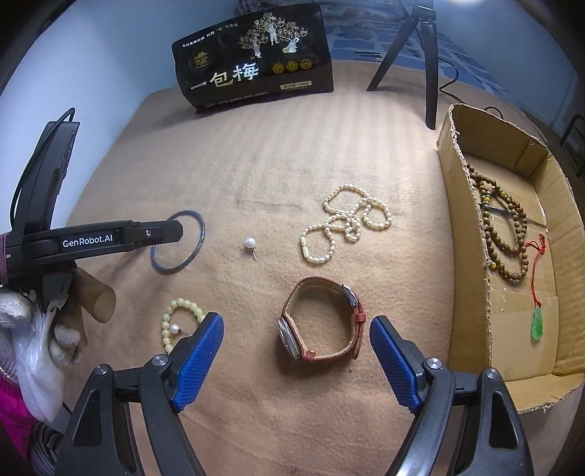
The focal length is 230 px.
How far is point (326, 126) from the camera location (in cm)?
24.0

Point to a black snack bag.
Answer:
(255, 58)

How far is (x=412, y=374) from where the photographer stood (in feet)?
0.216

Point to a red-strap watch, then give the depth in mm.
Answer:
(321, 318), 159 mm

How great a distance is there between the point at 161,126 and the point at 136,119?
0.182 meters

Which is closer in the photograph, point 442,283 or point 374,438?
point 374,438

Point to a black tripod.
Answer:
(430, 67)

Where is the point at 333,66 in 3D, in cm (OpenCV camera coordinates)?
(7.6, -36.5, 32.1)

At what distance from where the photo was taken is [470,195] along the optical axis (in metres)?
0.112

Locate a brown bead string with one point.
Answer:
(504, 233)

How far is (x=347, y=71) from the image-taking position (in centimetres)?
30.5

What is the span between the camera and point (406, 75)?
0.284 metres

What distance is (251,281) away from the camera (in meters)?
0.180

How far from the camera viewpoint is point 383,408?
124 millimetres

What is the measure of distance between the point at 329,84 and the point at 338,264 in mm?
281

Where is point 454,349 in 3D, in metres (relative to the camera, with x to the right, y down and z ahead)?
(0.114, 0.068, 0.120)

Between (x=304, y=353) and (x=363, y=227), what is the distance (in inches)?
4.36

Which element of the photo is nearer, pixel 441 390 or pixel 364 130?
pixel 441 390

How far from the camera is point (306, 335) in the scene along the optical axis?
15.6 centimetres

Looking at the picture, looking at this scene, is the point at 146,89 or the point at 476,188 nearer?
the point at 476,188

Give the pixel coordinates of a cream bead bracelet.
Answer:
(176, 318)

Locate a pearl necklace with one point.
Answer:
(348, 222)

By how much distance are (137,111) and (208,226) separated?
53.2 cm
